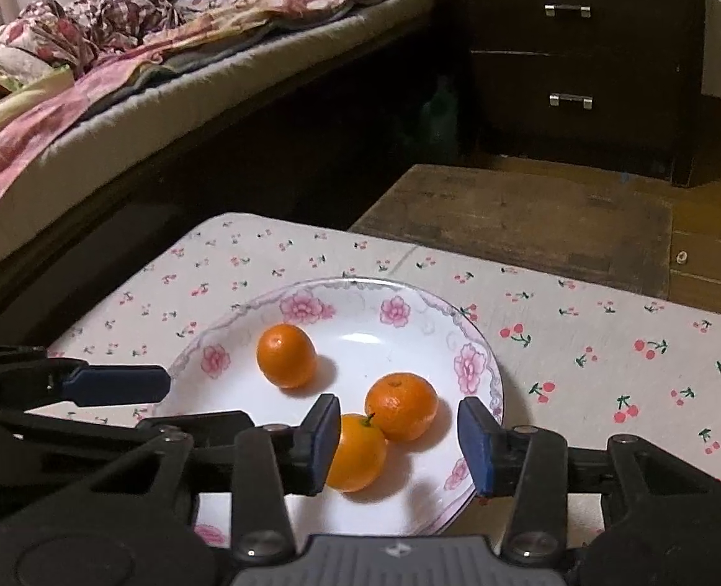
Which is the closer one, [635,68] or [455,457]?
[455,457]

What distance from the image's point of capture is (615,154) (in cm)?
84.6

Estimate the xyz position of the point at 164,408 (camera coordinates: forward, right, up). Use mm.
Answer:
(235, -109, -63)

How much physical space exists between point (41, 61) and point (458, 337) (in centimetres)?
65.5

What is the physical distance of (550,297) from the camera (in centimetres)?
26.9

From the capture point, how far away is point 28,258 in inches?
13.56

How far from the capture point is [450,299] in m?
0.290

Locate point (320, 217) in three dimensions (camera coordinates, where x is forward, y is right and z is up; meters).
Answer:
(0.691, -0.061, 0.113)

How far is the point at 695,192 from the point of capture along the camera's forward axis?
2.555ft

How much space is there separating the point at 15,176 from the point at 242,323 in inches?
10.27

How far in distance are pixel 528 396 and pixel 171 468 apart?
0.196m

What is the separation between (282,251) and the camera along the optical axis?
384 millimetres

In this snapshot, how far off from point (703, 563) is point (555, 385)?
0.195m

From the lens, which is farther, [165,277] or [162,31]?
[162,31]

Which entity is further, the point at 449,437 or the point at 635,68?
the point at 635,68

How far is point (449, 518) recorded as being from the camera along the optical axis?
0.154 m

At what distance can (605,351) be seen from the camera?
0.754 ft

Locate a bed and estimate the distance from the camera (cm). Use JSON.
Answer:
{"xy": [83, 117], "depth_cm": 37.2}
